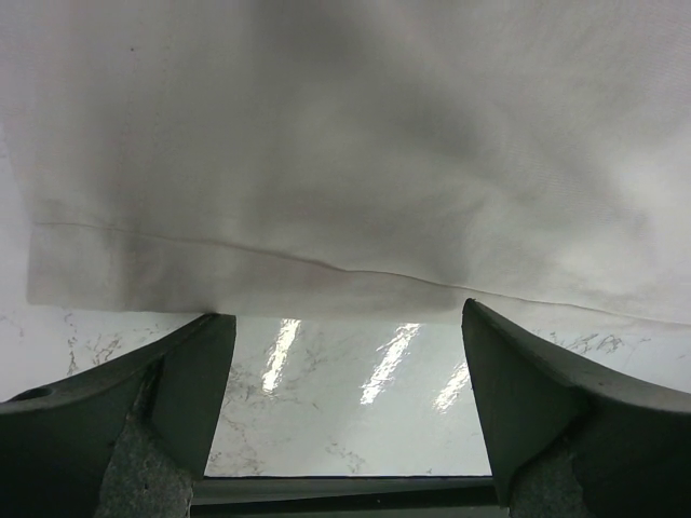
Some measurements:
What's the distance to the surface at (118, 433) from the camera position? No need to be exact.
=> The camera is 0.07 m from the surface at (118, 433).
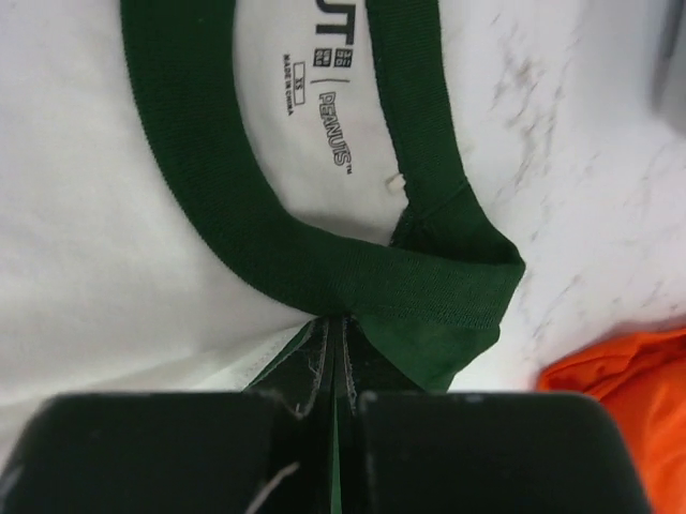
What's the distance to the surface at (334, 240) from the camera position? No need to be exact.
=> The camera is 0.14 m from the surface at (334, 240).
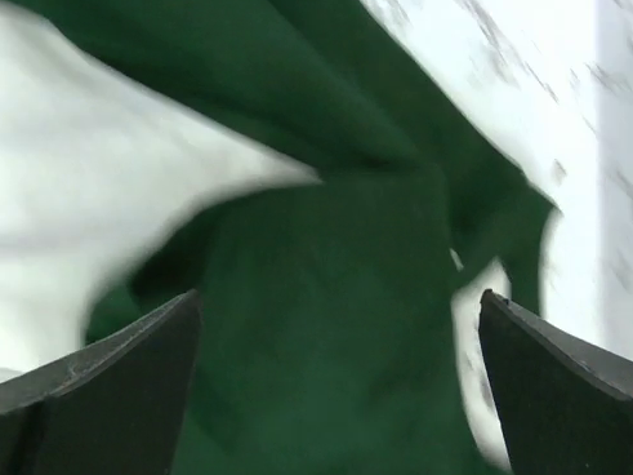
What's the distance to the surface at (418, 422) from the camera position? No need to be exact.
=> The camera is 0.28 m from the surface at (418, 422).
